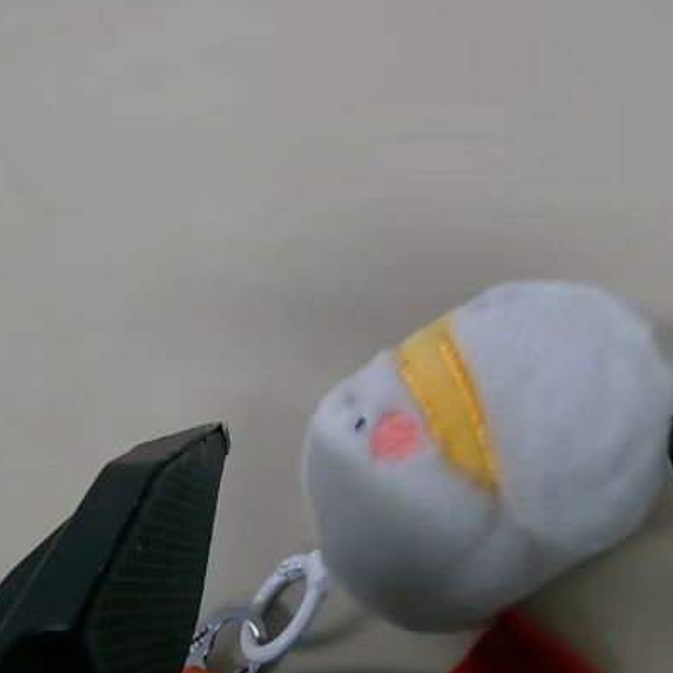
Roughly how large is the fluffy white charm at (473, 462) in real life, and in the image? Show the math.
True span ≈ 6.0 cm
Endpoints: (323, 552), (661, 352)
Span in pixels = √((661 - 323)² + (552 - 352)²) = 393 px
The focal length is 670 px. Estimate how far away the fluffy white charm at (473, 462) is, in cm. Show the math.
Distance = focal length × true span / span in pixels = 670 × 6.0 / 393 = 10.2 cm
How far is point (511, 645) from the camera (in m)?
0.11
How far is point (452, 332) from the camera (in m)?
0.10
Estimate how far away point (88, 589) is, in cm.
6.1
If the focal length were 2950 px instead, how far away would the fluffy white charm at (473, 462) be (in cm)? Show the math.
Distance = focal length × true span / span in pixels = 2950 × 6.0 / 393 = 45.0 cm
